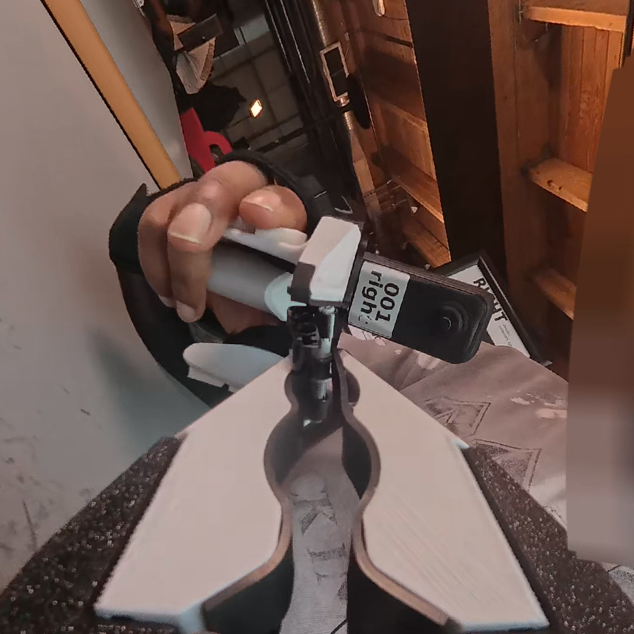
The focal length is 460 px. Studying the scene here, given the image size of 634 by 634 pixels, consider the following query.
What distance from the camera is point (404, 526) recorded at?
0.072m

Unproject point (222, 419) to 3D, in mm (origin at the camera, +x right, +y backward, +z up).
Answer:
(-21, -100, -24)

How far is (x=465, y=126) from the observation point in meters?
4.312

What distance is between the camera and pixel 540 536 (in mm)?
69

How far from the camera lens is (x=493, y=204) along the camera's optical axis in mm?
4467

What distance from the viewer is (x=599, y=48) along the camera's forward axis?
357.4 centimetres

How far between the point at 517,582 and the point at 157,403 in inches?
10.31

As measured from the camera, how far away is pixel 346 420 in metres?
0.101

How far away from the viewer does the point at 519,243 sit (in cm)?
470.6

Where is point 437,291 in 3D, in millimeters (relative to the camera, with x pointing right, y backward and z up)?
(70, -266, 11)

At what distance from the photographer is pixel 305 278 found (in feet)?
0.431

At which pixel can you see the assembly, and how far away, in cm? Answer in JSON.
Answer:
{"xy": [308, 334], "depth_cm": 12.6}
